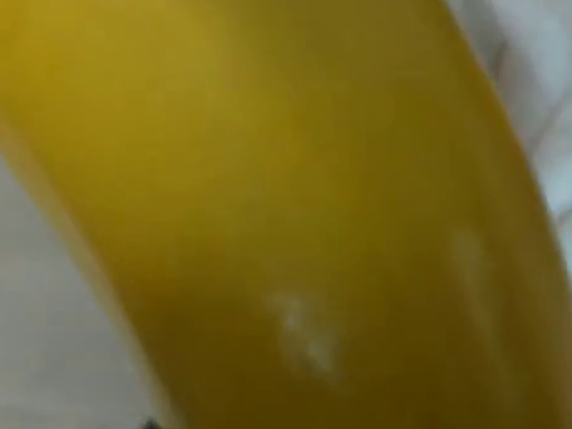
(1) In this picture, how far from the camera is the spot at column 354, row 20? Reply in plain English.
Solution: About 7.1 centimeters from the camera.
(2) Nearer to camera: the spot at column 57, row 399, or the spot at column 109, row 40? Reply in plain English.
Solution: the spot at column 109, row 40
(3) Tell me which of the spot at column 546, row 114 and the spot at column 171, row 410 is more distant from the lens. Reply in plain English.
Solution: The more distant is the spot at column 546, row 114.
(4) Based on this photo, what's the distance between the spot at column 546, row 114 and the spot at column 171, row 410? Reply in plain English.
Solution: About 22.8 centimeters, straight-line.
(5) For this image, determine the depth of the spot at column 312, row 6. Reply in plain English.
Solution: That's 7.0 centimeters.
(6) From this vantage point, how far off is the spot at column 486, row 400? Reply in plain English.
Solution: Roughly 7.3 centimeters from the viewpoint.
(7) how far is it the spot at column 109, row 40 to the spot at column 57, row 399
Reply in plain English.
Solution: Roughly 21.2 centimeters.
